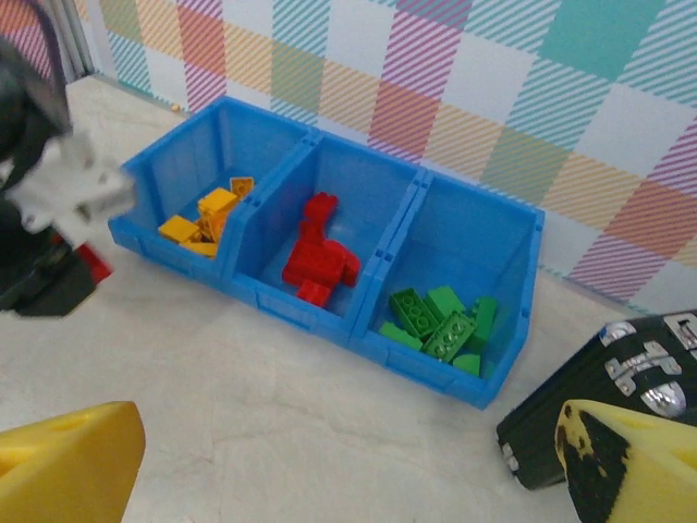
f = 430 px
Q: How far should I advance the hand so its fingertips are level with the black case at pixel (637,365) in m? Round it.
A: 0.14 m from the fingertips.
Q: Is the black case at pixel (637,365) on the gripper's right or left side?
A: Right, as far as I can tell.
